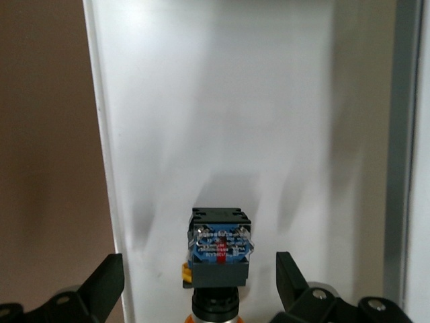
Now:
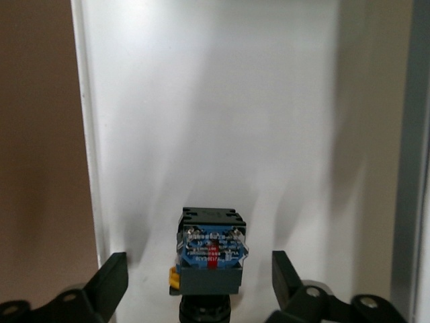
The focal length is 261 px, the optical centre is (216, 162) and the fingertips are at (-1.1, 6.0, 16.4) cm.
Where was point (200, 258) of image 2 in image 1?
[209, 254]
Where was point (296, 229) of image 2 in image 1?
[298, 217]
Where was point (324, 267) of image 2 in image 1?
[326, 251]
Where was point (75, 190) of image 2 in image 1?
[85, 191]
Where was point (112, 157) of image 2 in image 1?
[126, 162]
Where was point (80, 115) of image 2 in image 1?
[97, 126]
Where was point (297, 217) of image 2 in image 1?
[299, 205]
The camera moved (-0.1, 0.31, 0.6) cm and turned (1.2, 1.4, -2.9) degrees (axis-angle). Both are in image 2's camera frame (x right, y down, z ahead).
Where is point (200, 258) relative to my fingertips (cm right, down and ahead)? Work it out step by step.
Match in image 1: (209, 254)
Lens distortion: small
Without the rotation = (209, 254) rotated by (-1.2, -1.4, 2.9) degrees = (198, 260)
Disparity in x = 198 - 200 = -2 px, too small to triangulate
Estimated depth ~ 13.1 cm
Right of the camera = (x - centre x) * depth / focal length = (200 - 216) * 13.1 / 261 = -0.8 cm
Down from the camera = (y - centre y) * depth / focal length = (258 - 162) * 13.1 / 261 = 4.8 cm
From the fingertips = (right, down, depth) - fingertips = (-0.8, 4.8, 13.1) - (-1.1, 6.0, 16.4) = (0.3, -1.2, -3.3) cm
If I closed now, would that point be between the fingertips? maybe
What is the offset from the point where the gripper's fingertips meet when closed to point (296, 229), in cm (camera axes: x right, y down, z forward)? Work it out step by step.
Match in image 1: (298, 217)
Lens distortion: small
Without the rotation = (298, 217) rotated by (-1.2, -1.4, 2.9) degrees = (288, 226)
Disparity in x = 288 - 296 = -8 px, too small to triangulate
Estimated depth ~ 16.9 cm
Right of the camera = (x - centre x) * depth / focal length = (296 - 216) * 16.9 / 261 = 5.2 cm
Down from the camera = (y - centre y) * depth / focal length = (229 - 162) * 16.9 / 261 = 4.3 cm
From the fingertips = (right, down, depth) - fingertips = (5.2, 4.3, 16.9) - (-1.1, 6.0, 16.4) = (6.3, -1.7, 0.5) cm
If I closed now, would that point be between the fingertips? no
